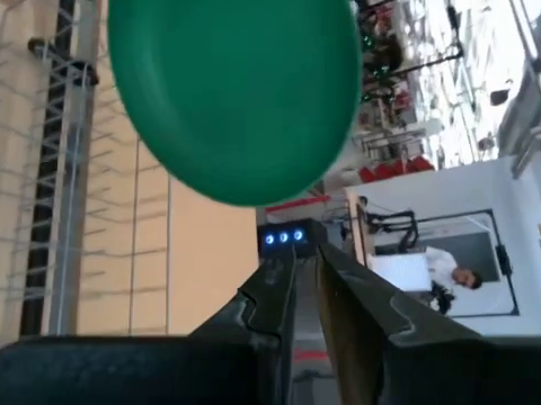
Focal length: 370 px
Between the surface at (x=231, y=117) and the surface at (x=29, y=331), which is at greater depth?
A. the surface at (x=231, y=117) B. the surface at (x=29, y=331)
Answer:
B
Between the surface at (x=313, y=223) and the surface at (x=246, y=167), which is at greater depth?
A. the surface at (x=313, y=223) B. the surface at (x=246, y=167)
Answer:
A
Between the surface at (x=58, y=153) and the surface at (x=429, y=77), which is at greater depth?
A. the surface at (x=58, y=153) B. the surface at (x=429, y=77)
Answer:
B
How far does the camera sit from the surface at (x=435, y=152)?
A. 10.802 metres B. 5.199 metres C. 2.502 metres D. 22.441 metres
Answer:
B
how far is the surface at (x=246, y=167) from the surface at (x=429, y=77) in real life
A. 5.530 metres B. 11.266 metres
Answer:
A
